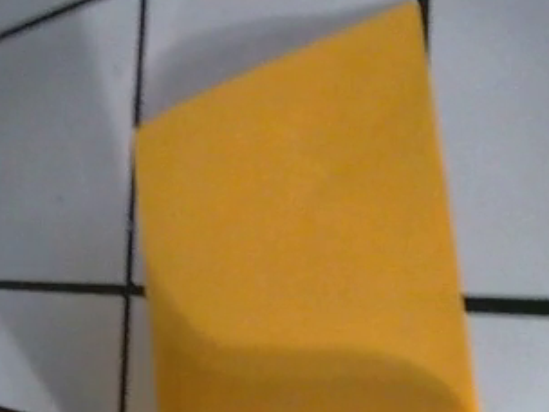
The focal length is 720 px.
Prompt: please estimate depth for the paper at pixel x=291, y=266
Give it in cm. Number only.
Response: 18.1

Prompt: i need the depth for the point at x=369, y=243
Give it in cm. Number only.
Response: 16.7

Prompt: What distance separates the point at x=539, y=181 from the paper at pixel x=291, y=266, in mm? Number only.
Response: 64

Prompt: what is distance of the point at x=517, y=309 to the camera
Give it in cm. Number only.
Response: 14.2

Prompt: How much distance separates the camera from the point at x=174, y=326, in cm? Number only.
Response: 20.6

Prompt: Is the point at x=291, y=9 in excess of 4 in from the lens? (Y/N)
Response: Y

